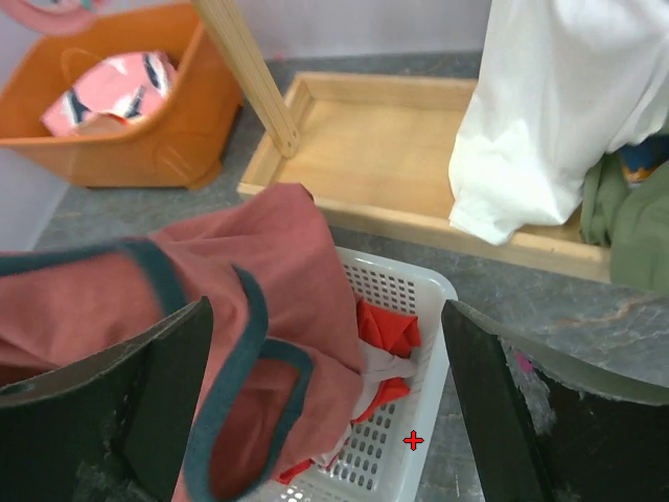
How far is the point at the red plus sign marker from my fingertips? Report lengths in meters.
0.249 m

